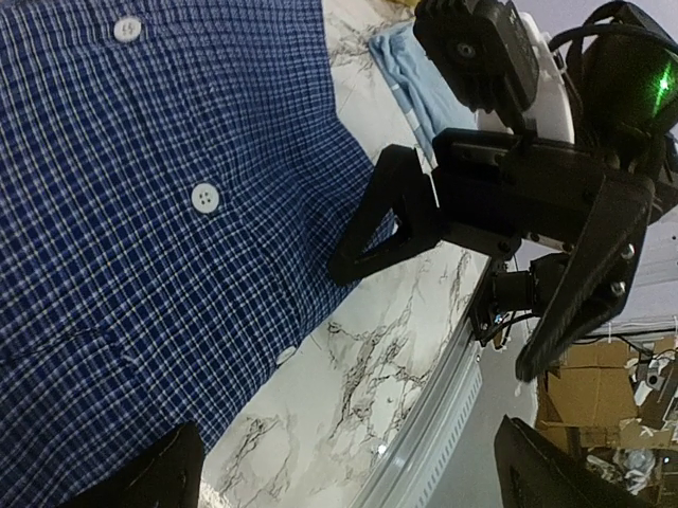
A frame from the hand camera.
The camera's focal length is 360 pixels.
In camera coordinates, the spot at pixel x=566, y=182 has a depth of 13.3cm.
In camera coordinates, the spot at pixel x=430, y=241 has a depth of 22.1cm.
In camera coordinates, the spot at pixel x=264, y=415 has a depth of 19.5cm.
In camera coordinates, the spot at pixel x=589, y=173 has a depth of 12.4cm.
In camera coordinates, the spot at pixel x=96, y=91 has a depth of 10.5cm.
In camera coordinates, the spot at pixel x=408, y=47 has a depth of 34.5cm.
